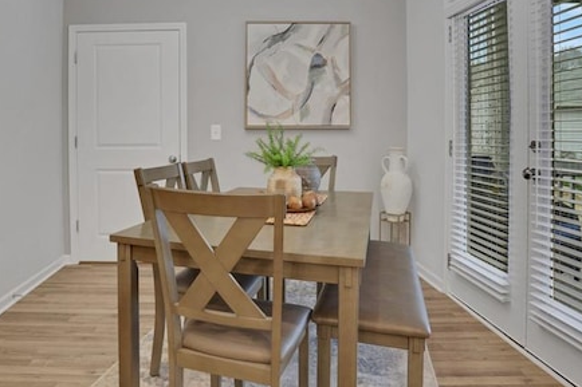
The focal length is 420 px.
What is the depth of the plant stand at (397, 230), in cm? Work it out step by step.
Edges: (406, 211), (406, 245)
Physical size ≈ 26.8 cm
Size in pixels = 245 - 211 = 34 px
Depth = focal length × physical size / size in pixels = 420 × 26.8 / 34 = 331.1 cm
